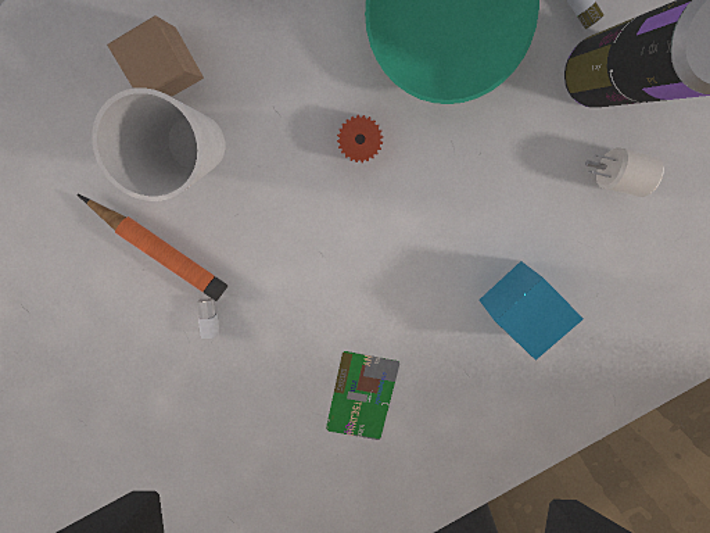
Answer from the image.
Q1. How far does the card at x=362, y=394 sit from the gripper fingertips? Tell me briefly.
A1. The card at x=362, y=394 sits 34.3 cm from the gripper's fingertips.

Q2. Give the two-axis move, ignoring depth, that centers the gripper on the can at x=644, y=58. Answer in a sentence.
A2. In the wrist camera view, aligning the jaws with the can at x=644, y=58 takes a move of 15.9 cm right and 11.7 cm up.

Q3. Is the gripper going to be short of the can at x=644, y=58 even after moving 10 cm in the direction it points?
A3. yes

